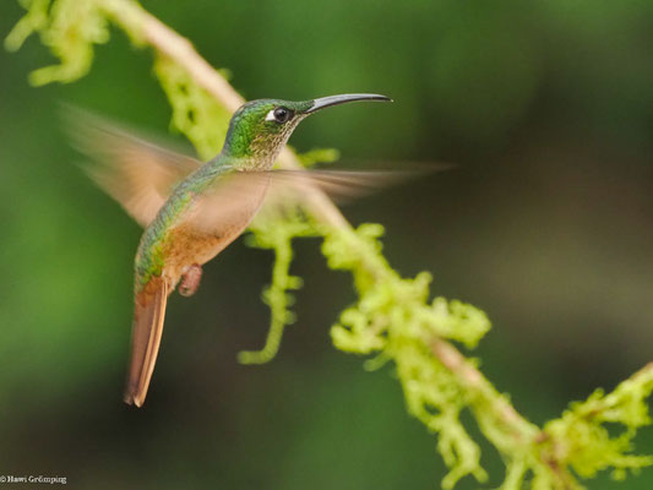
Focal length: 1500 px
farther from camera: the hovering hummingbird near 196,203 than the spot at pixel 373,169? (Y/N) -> Y
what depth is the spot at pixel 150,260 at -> ~46.0 cm
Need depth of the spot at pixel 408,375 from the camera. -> ~47.2 cm
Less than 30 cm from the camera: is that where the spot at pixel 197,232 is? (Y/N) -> N
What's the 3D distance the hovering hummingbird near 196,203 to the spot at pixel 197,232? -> ~0.8 cm
